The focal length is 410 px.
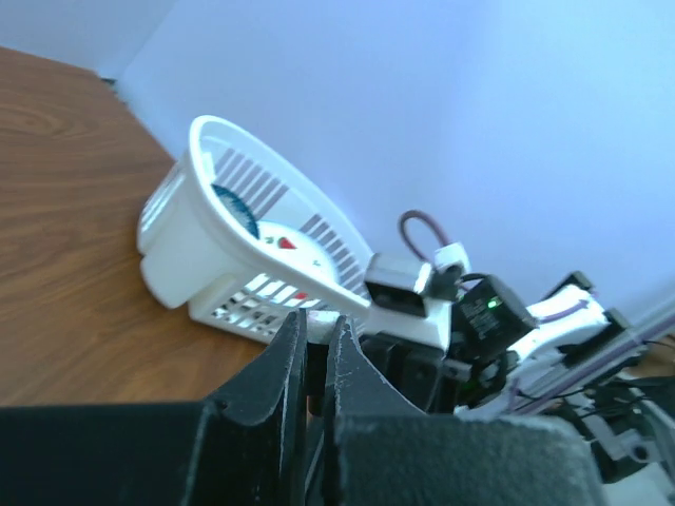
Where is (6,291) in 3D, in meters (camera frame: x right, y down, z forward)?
(-0.300, 0.031, 0.362)

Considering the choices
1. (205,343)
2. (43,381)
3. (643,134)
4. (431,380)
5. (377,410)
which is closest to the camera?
(377,410)

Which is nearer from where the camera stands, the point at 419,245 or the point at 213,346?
the point at 213,346

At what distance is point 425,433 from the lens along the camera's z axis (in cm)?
3.9

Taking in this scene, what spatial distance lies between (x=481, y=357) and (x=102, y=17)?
79.9cm

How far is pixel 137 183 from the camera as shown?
2.071 ft

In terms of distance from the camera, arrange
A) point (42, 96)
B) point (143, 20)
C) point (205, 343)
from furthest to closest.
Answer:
point (143, 20) > point (42, 96) > point (205, 343)

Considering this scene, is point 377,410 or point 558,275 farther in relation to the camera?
point 558,275

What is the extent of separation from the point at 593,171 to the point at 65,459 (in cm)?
81.7

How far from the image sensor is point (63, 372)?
0.353 m

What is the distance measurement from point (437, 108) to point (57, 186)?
1.943 feet

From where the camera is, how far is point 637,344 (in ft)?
2.363

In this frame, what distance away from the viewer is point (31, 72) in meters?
0.611

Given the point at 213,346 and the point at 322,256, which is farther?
the point at 322,256

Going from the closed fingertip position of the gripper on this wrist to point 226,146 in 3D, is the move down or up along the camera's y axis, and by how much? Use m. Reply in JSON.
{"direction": "up", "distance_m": 0.201}

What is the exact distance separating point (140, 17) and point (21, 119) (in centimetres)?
34.9

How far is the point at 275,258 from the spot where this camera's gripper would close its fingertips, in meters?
0.305

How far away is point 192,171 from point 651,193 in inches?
28.47

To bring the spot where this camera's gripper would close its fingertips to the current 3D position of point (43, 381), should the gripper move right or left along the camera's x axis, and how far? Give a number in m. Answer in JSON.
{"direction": "left", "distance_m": 0.241}

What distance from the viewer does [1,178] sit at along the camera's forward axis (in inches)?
17.30

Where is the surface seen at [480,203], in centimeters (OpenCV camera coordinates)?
(24.9, -9.6, 75.2)

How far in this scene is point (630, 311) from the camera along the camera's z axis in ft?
2.430

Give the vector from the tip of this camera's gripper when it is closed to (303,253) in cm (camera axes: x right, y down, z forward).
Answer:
(-6.5, -3.0, 58.7)

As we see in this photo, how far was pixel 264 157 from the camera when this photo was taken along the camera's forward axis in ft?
2.354

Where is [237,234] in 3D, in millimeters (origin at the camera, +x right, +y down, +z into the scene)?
(-109, -22, 421)

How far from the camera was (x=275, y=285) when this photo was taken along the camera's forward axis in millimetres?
572

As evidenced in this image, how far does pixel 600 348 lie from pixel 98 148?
29.96 inches
